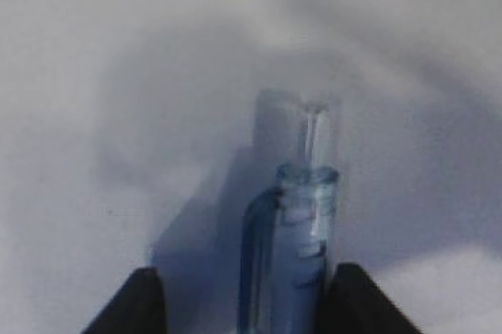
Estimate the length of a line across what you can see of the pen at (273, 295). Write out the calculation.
Actual size ≈ 1.5 cm
Opposite edges: (240, 292), (319, 300)
Size in the image = √((319 - 240)² + (300 - 292)²) = 79 px
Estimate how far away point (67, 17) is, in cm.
11.1
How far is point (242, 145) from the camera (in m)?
0.116
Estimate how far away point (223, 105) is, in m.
0.114
